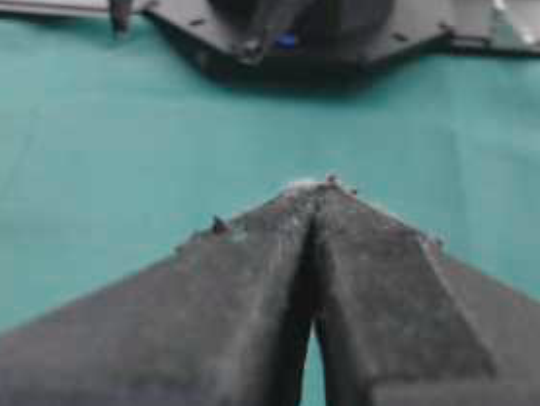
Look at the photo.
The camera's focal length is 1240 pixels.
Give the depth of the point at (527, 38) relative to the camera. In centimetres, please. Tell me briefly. About 71.4 centimeters.
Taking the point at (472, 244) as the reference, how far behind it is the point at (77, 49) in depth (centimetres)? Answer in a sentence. It's 11.5 centimeters deeper.
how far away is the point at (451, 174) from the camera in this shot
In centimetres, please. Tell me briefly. 60.7 centimeters, roughly.
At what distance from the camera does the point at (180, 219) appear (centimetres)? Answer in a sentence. The depth is 56.1 centimeters.
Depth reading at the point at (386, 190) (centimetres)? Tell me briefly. Depth: 59.2 centimeters.
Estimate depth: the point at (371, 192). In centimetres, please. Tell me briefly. Estimated at 59.0 centimeters.
